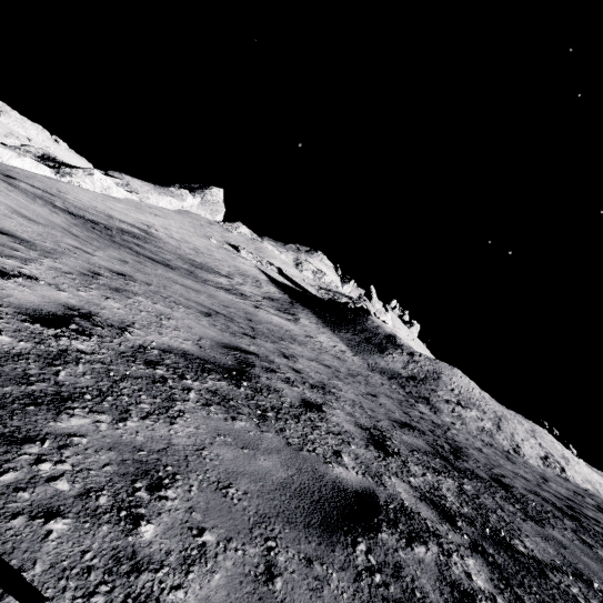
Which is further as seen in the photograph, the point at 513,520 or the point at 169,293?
the point at 169,293

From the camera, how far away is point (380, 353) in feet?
73.9

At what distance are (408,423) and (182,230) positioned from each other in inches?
1161

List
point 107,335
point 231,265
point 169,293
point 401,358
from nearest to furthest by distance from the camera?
point 107,335 → point 169,293 → point 401,358 → point 231,265

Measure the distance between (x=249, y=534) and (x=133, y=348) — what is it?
254 centimetres

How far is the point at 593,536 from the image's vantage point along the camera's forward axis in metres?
5.48

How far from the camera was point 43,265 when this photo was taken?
456cm

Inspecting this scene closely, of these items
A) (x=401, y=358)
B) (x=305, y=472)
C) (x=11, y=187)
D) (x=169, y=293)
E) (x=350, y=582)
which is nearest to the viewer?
(x=350, y=582)

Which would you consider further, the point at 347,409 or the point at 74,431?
the point at 347,409

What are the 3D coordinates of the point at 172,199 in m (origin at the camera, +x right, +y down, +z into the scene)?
(-14.80, -11.71, 39.70)

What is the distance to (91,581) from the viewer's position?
121 cm

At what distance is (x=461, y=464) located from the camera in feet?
21.8

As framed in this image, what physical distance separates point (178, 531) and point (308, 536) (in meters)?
0.78

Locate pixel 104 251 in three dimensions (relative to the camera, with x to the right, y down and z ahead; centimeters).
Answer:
(-517, -131, 905)

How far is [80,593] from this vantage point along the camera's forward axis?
1.15m

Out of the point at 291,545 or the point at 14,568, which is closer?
the point at 14,568

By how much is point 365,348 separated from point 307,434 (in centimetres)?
1968

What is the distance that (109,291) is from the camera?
17.0 feet

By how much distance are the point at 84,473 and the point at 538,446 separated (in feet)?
77.8

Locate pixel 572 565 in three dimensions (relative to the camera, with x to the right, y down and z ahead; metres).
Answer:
(2.71, 2.65, 3.78)

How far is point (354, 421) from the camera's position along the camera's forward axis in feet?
18.1

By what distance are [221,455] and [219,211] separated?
5293 centimetres

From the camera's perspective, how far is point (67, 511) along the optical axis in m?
1.42
